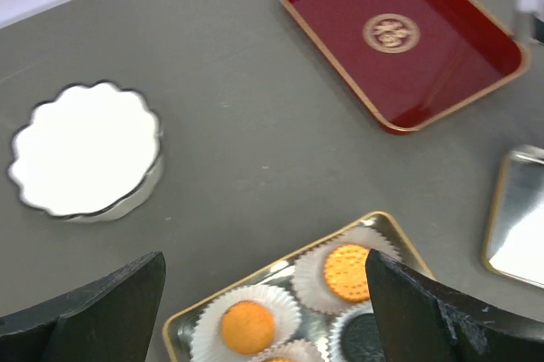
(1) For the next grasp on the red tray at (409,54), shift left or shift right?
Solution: Right
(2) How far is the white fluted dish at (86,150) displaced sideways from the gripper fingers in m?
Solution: Left 0.172 meters
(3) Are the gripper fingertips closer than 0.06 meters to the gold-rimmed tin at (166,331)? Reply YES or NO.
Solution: NO
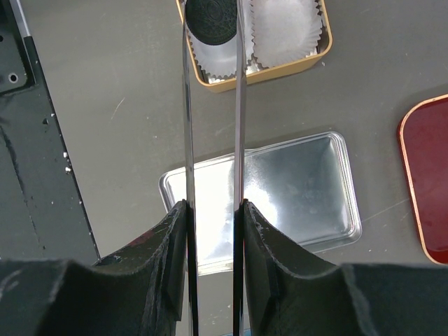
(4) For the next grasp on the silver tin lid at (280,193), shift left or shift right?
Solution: Right
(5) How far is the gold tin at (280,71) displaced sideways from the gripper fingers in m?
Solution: Right 0.054 meters
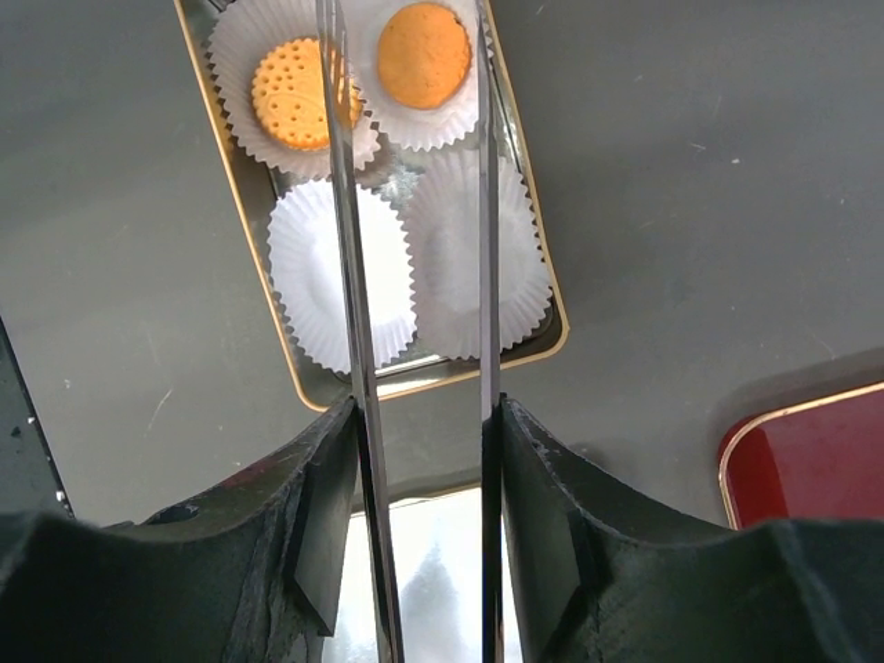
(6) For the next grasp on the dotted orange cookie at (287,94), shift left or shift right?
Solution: Left
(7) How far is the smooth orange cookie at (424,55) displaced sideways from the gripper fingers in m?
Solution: Left 0.003 meters
